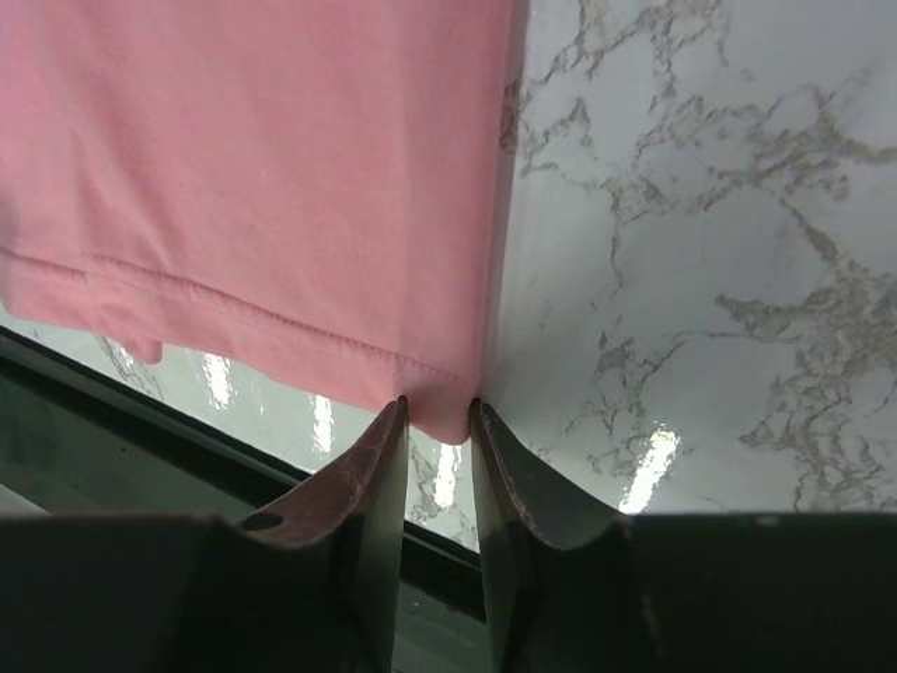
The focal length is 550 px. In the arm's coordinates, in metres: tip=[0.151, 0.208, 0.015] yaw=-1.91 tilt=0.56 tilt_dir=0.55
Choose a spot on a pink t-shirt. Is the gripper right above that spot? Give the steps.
Pink t-shirt: at (254, 182)
Spot straight below the gripper: (443, 408)
Error right in the picture ≈ -0.054 m
Error up in the picture ≈ 0.057 m
Picture right, in the arm's axes = (cos(yaw), sin(yaw)) = (cos(-1.91), sin(-1.91)) = (-0.333, -0.943)
Picture up, in the arm's axes = (-sin(yaw), cos(yaw)) = (0.943, -0.333)
Move = error right * picture right + error up * picture up = -0.054 * (-0.333, -0.943) + 0.057 * (0.943, -0.333) = (0.072, 0.032) m
New position = tip + move = (0.151, 0.208) + (0.072, 0.032) = (0.223, 0.240) m
Distance to move = sqrt(0.072^2 + 0.032^2) = 0.079 m
Lined up (within 0.02 m)? 0.079 >= 0.02, so no
